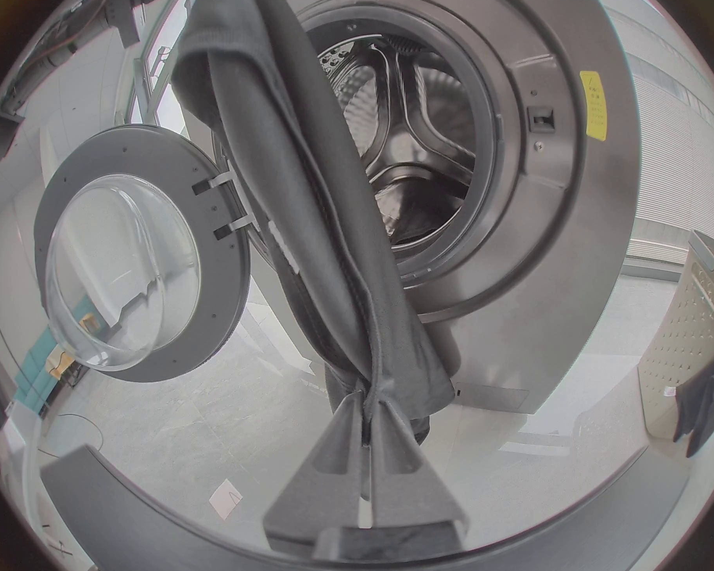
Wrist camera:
Query: Can you see the steel drum?
Result: Yes.
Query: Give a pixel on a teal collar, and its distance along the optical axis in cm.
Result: I don't see the teal collar anywhere in the frame.
